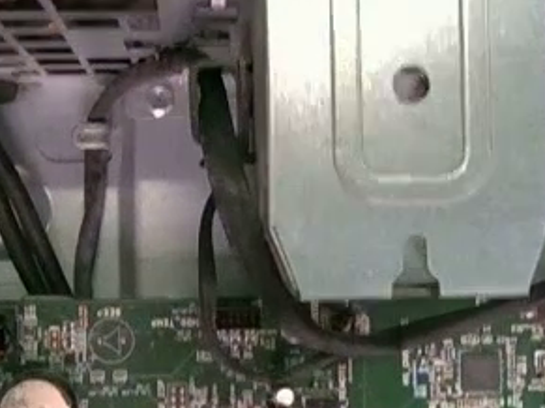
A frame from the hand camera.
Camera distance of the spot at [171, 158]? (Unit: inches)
8.6 in.
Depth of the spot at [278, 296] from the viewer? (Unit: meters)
0.140 m.
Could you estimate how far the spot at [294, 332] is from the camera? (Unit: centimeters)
14.7 cm.
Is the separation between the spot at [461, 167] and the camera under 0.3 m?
Yes.
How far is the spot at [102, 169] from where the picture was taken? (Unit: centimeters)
21.5 cm.
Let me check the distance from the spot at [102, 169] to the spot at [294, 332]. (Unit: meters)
0.094 m.
